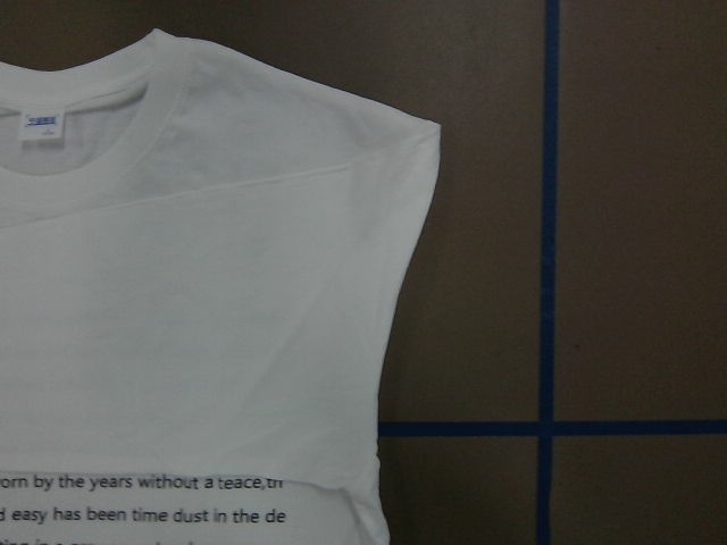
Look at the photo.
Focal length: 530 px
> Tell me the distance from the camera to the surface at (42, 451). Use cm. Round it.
36 centimetres.
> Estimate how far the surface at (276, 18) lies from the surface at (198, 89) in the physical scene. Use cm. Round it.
7 centimetres.
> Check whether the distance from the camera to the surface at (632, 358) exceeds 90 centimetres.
No.
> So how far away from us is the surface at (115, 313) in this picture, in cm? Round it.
36 centimetres.
